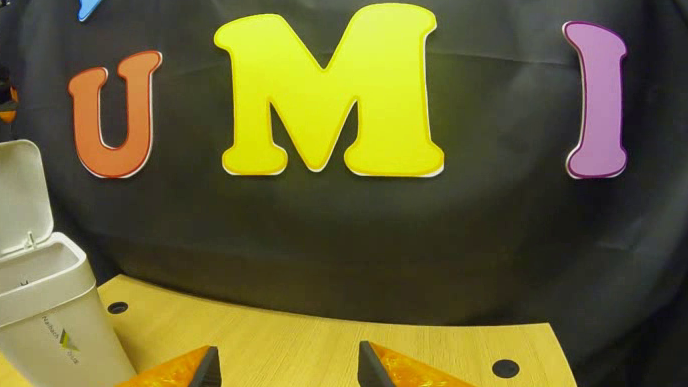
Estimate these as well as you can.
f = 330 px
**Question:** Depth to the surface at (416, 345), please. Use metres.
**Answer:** About 0.523 m

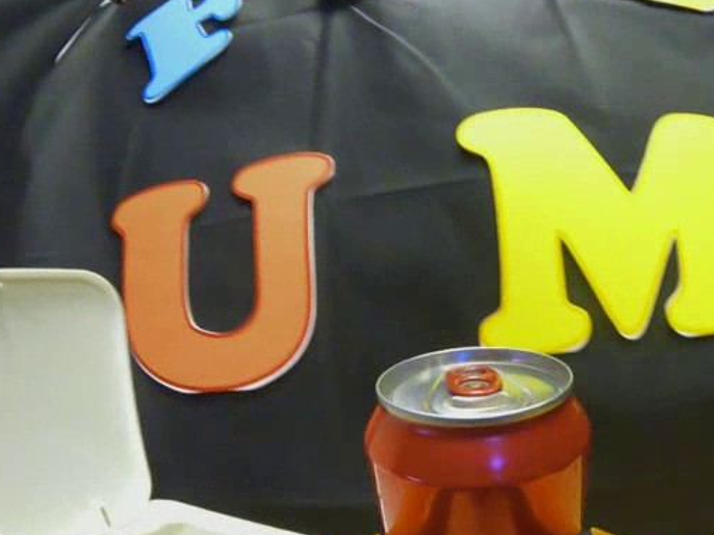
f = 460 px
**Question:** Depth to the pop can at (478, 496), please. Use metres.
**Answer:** About 0.085 m

